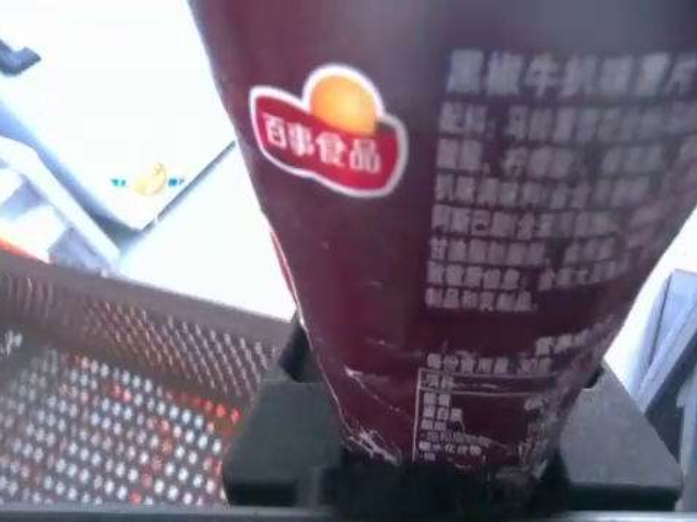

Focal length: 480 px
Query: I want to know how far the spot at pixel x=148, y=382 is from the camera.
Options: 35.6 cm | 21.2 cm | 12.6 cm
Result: 35.6 cm
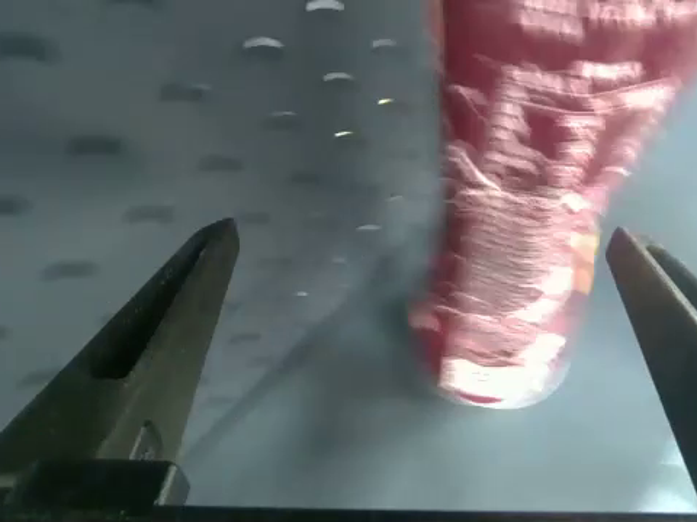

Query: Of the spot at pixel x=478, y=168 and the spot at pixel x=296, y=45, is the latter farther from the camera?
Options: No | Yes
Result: Yes
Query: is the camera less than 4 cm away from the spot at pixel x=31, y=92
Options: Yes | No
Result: No
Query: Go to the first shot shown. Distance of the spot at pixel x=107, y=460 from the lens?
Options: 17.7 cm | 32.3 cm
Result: 32.3 cm
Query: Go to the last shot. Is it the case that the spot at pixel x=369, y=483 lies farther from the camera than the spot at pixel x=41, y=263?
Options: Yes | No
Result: Yes
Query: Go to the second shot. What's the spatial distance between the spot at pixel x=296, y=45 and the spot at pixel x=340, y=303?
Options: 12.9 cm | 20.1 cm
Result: 12.9 cm
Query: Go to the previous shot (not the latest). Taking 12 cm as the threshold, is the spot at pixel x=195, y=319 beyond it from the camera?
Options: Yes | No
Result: Yes
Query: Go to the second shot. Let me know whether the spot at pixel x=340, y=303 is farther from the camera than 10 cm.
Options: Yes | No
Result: Yes
